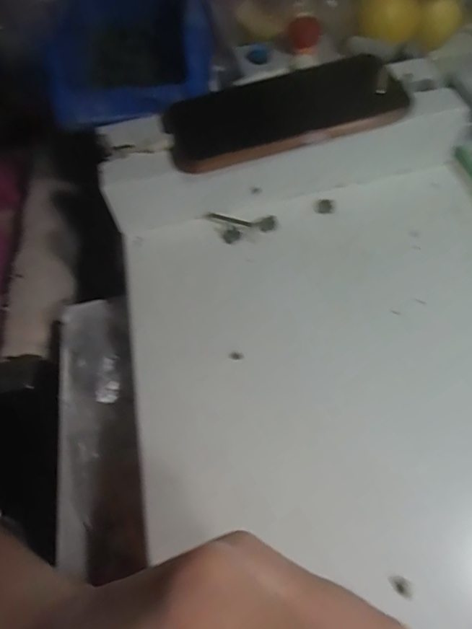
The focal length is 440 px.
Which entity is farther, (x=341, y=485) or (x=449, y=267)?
(x=341, y=485)

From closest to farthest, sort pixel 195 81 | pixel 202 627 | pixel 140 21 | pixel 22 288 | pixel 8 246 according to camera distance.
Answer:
pixel 202 627, pixel 195 81, pixel 22 288, pixel 8 246, pixel 140 21

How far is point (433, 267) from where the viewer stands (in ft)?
1.579

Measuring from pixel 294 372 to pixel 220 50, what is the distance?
1.179 ft

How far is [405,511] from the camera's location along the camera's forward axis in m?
0.606

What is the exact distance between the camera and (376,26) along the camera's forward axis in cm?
40.1

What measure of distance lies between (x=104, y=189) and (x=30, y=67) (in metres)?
0.305

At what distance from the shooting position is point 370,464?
0.588 meters

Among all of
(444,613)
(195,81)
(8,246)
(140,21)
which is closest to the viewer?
(195,81)

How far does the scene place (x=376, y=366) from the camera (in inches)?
22.41

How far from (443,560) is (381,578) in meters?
0.086

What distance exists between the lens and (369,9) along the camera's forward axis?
0.391 metres

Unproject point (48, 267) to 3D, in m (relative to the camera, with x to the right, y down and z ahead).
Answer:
(-0.176, -0.044, 0.415)

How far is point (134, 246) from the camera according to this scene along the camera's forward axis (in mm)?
327

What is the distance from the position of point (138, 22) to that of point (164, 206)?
1.021ft

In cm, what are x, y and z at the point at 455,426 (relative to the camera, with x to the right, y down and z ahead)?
(27.7, 14.2, 55.9)

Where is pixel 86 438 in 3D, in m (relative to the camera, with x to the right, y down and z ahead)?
(-0.103, 0.085, 0.304)

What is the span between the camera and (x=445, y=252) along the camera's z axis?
1.524 ft

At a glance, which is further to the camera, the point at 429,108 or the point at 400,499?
the point at 400,499

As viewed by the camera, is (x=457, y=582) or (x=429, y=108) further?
(x=457, y=582)

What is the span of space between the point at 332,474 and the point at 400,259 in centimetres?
30.4

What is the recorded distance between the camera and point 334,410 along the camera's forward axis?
1.890 ft

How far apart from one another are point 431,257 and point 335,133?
237 mm
